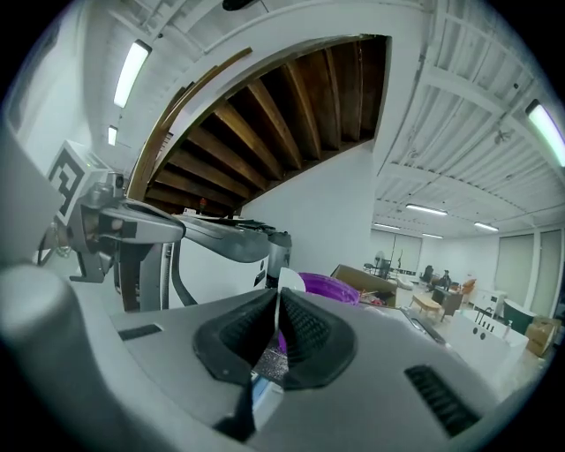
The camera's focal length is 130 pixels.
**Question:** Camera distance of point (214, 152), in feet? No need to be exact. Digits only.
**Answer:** 3

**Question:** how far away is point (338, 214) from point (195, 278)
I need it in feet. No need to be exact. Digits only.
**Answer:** 5

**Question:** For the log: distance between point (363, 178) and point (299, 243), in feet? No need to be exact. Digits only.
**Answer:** 4

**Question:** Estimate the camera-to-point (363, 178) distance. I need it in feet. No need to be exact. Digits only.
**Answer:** 5

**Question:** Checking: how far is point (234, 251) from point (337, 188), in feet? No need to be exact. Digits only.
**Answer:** 5

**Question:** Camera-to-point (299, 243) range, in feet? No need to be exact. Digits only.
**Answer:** 5

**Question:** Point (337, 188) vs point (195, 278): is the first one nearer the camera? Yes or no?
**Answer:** No.

